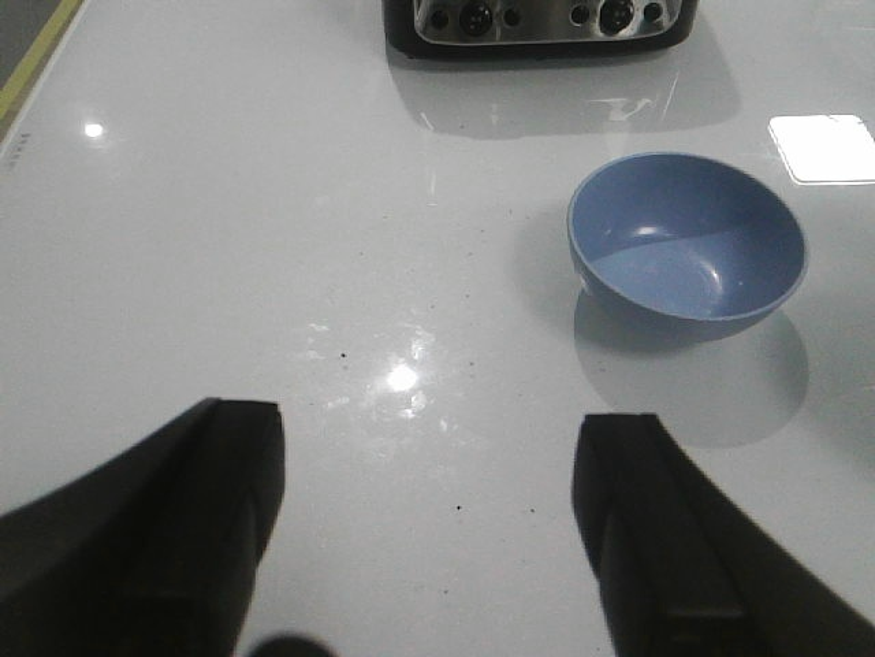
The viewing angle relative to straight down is 35°.
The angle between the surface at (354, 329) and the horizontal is 0°.
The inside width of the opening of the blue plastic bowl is 13.0 centimetres.
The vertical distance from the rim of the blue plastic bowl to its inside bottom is 5.5 centimetres.
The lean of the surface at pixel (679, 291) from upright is 87°.
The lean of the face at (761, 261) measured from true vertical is 26°.
